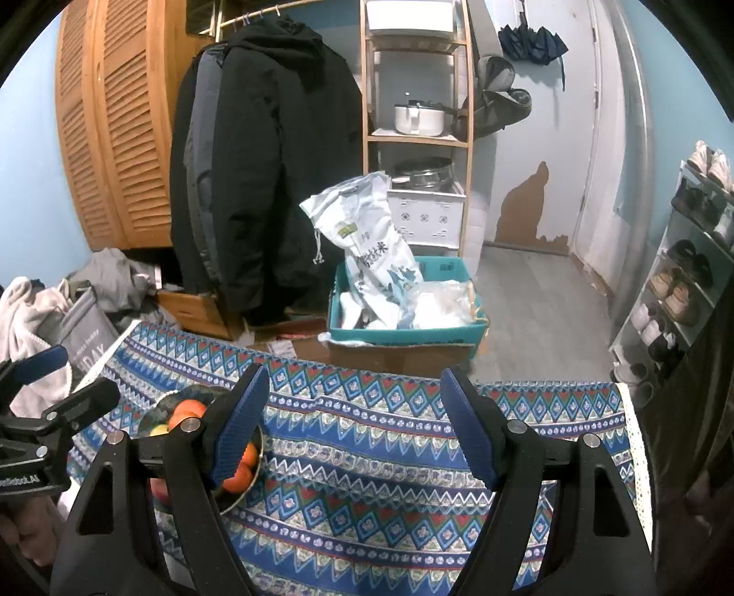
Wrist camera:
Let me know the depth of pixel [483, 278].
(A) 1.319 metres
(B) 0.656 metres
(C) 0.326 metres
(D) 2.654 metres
A
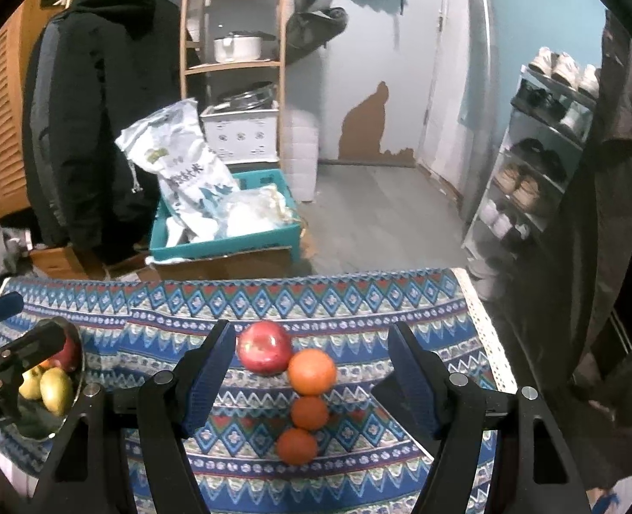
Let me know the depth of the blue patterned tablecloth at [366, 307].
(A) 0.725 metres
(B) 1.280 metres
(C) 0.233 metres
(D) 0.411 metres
D
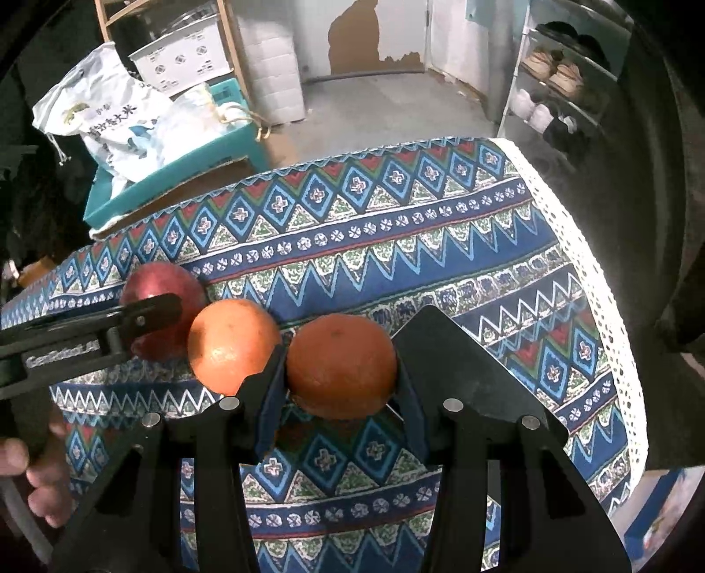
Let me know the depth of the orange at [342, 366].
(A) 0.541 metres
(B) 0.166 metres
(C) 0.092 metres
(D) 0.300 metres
C
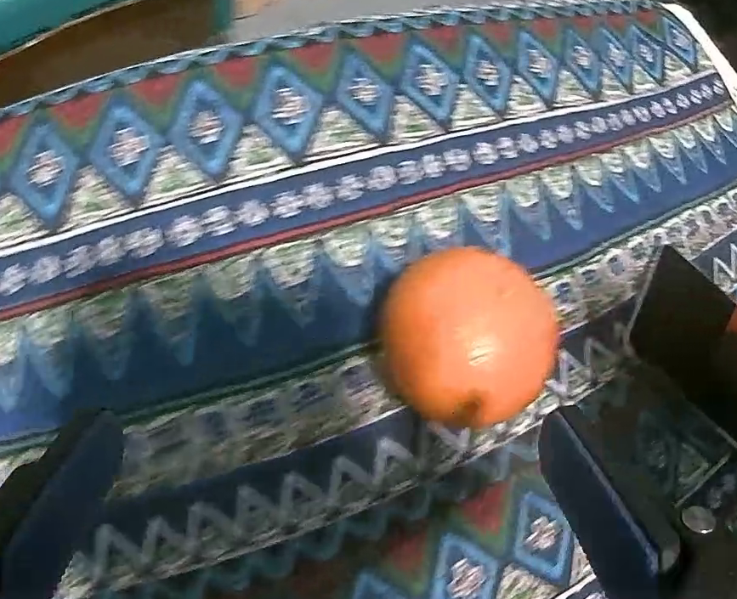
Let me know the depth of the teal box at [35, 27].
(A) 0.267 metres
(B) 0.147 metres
A
